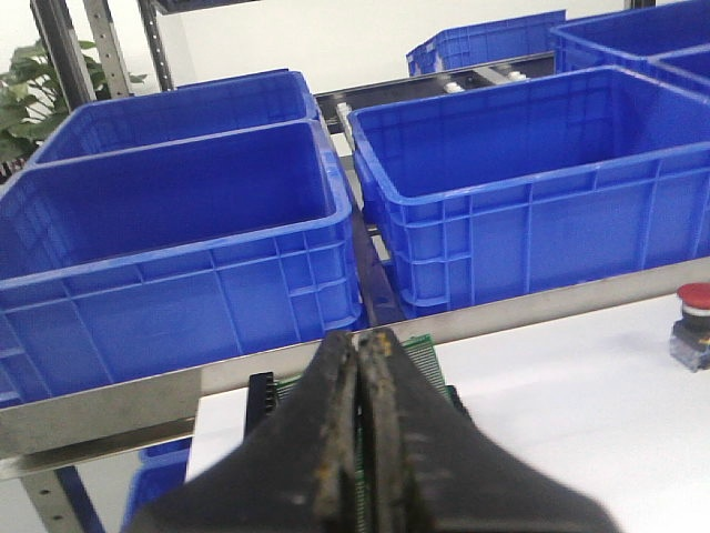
(1) What distance is the rack at <261, 393> from the camera at? [mm]
Solution: 435
(2) What distance is the spot at <506, 203> from the camera at? [mm]
Solution: 558
(3) What distance is the spot at <123, 375> from the camera at? [mm]
Solution: 590
(4) What distance is the spot at <504, 81> from the camera at? [mm]
Solution: 1292
